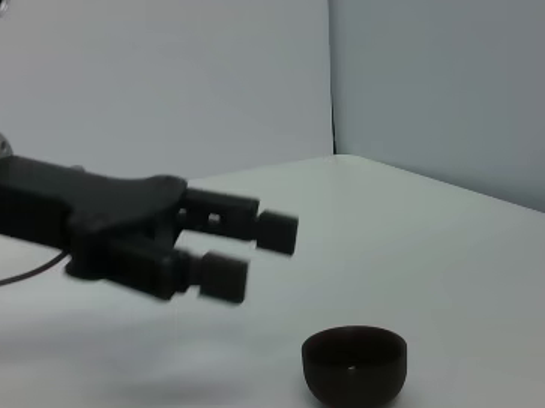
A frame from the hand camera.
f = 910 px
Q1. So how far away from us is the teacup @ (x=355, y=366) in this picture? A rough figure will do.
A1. 18 inches

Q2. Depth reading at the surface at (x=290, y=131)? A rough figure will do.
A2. 37 inches

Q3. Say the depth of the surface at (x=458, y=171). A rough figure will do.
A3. 33 inches

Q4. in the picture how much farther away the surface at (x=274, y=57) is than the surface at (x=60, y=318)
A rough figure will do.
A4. 13 inches

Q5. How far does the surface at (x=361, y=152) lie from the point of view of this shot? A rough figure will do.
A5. 37 inches

